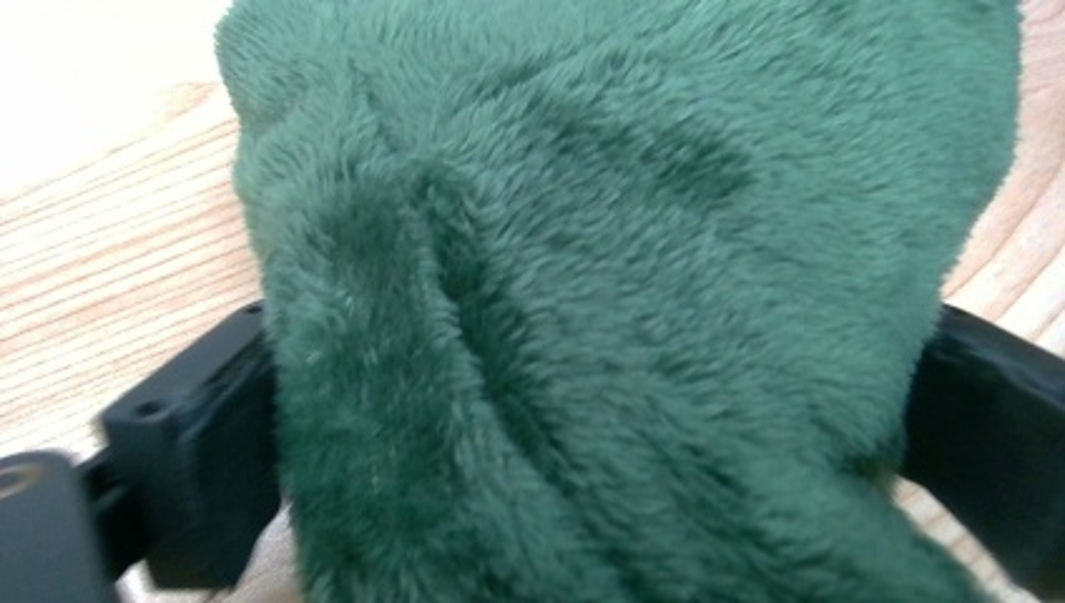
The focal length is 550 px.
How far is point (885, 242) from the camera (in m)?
0.055
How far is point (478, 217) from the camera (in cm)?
5.0
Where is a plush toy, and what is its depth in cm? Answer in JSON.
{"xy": [629, 290], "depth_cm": 5.2}
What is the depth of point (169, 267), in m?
0.112
